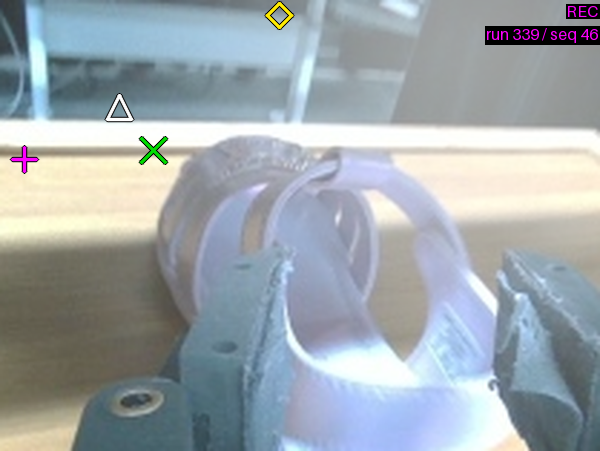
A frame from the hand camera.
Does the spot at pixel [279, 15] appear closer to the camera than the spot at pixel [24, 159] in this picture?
no

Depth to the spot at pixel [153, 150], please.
0.9 ft

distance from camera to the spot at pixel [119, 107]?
6.4 ft

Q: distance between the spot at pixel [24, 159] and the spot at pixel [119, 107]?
5.8 ft

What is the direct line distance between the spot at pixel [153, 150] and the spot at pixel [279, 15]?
5.3 ft

